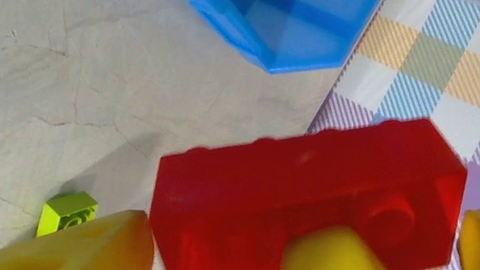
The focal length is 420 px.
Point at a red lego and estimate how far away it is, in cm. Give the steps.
Position in the image: (228, 209)
Edge pixels: (156, 240), (465, 177)
Apparent size = √((465 − 156)² + (240 − 177)²) = 315 px
Physical size ≈ 6.5 cm
Distance from the camera = focal length × physical size / apparent size = 420 × 6.5 / 315 = 8.7 cm
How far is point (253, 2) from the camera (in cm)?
41.0
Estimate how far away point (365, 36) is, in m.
0.806
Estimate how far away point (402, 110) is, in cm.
73.8
